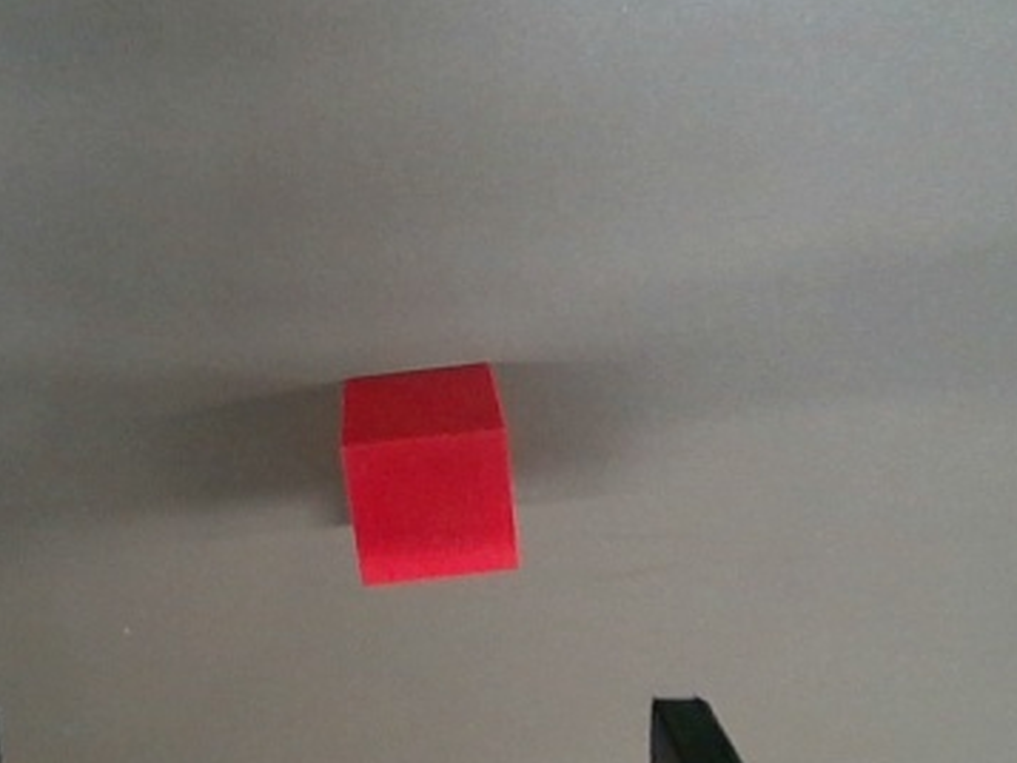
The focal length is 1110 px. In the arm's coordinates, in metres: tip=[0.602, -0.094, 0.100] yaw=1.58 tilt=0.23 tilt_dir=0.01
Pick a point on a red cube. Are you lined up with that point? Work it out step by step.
Red cube: at (428, 471)
Spot straight below the gripper: (344, 475)
Error right in the picture ≈ 0.018 m
Error up in the picture ≈ 0.001 m
Picture right, in the arm's axes = (cos(yaw), sin(yaw)) = (cos(1.58), sin(1.58)) = (-0.009, 1.000)
Picture up, in the arm's axes = (-sin(yaw), cos(yaw)) = (-1.000, -0.009)
Move = error right * picture right + error up * picture up = 0.018 * (-0.009, 1.000) + 0.001 * (-1.000, -0.009) = (-0.001, 0.018) m
Target = tip + move = (0.602, -0.094) + (-0.001, 0.018) = (0.601, -0.076) m
Length of the move = sqrt((-0.001)^2 + 0.018^2) = 0.018 m
Lined up (within 0.02 m)? 0.018 < 0.02, so yes
